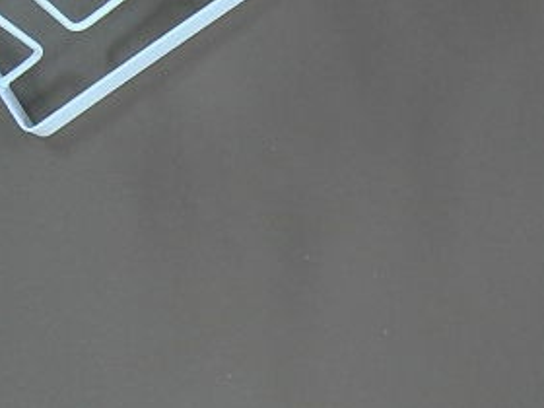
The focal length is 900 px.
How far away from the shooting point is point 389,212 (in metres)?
0.381

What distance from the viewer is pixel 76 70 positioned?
1.345 ft

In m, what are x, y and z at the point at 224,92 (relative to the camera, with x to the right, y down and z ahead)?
(-0.020, -0.047, 0.398)

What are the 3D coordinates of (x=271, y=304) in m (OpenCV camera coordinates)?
(0.000, 0.043, 0.386)

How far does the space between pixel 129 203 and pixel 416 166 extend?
0.125 m

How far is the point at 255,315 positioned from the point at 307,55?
0.113 meters

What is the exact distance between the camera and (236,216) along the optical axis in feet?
1.286

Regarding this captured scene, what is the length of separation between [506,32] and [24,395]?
0.259 meters

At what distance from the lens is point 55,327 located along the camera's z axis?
40.1 centimetres

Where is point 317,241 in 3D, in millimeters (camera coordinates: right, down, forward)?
(19, 16, 385)

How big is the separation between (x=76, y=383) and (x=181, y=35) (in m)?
0.157

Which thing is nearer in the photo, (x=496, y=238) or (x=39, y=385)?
(x=496, y=238)

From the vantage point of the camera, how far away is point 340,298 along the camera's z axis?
1.248 ft

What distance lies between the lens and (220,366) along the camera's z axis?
1.269ft

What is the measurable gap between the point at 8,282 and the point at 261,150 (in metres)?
0.125

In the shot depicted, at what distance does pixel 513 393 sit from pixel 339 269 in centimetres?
9.0

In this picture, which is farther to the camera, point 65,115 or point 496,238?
point 65,115

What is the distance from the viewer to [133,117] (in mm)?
404

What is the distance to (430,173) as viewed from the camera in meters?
0.379

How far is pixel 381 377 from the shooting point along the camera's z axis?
1.227 ft
